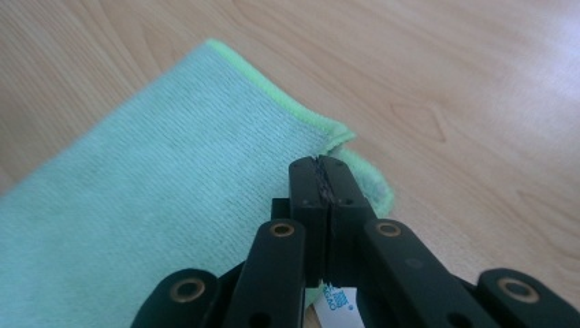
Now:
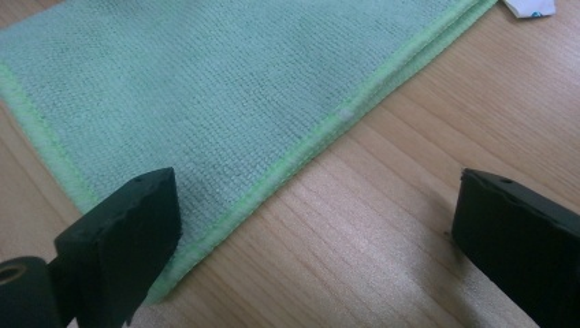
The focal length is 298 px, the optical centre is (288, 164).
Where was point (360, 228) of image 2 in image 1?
out of view
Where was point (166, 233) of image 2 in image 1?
on the gripper
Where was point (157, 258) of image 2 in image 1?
on the gripper
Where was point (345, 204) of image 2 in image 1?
out of view
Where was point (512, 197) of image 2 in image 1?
on the gripper
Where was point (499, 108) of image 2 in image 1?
out of view
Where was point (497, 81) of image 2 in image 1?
out of view
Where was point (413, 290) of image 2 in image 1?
out of view
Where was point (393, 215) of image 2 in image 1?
out of view
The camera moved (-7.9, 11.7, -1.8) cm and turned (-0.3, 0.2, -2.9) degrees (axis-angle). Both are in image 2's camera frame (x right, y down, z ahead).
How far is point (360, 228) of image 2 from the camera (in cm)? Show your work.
Match in image 1: out of view, so can't triangulate
Depth by eye ~ 9.8 cm
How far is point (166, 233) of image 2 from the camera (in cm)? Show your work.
Match in image 1: it moves with the camera, so can't triangulate
Depth by eye ~ 7.9 cm
